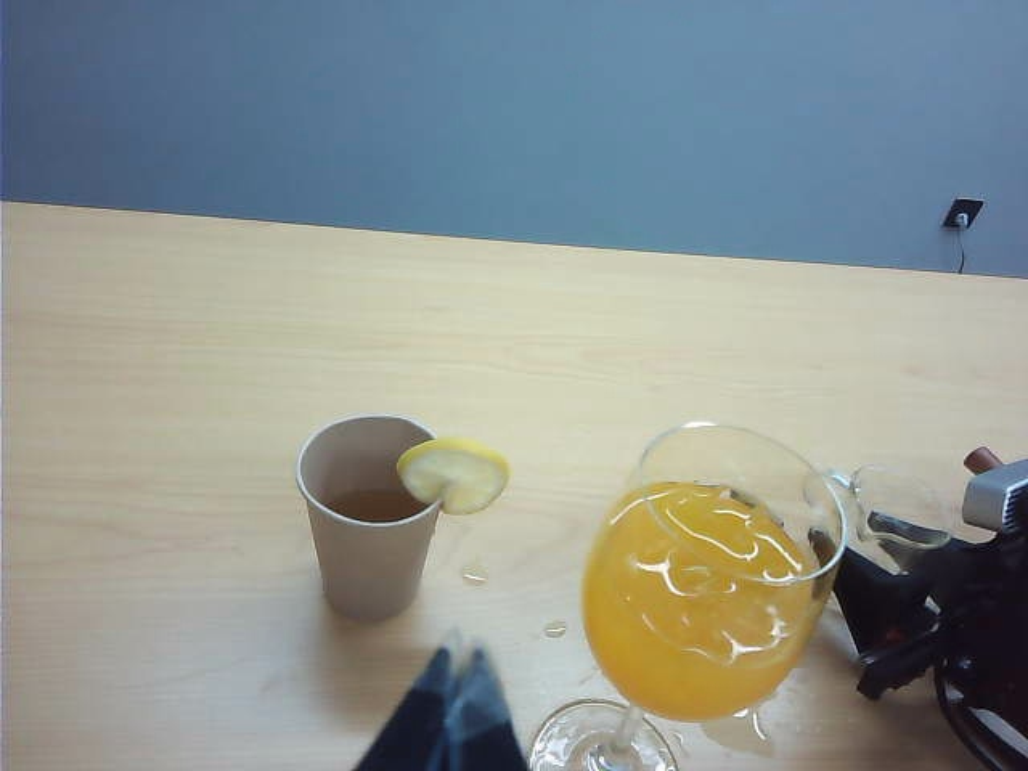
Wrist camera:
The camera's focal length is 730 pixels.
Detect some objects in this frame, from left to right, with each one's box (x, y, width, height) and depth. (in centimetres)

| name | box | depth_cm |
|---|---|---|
| brown paper cup | [296, 414, 144, 206] | 35.7 |
| lemon slice | [397, 437, 112, 77] | 34.7 |
| wine glass | [530, 422, 316, 349] | 24.1 |

